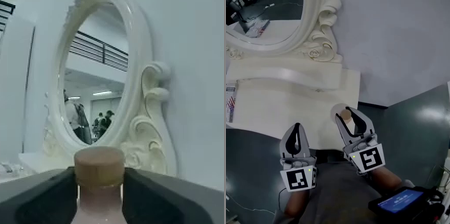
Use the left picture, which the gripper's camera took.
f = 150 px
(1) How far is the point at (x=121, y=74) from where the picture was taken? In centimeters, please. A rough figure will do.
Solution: 48 cm
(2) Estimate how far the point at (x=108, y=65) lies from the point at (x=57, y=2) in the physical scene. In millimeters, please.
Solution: 799 mm
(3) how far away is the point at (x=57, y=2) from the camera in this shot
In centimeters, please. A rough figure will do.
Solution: 89 cm
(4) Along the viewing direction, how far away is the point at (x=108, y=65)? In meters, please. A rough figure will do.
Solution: 0.54 m
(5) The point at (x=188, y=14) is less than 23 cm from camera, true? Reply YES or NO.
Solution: NO
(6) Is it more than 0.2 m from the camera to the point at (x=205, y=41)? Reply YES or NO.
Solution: YES
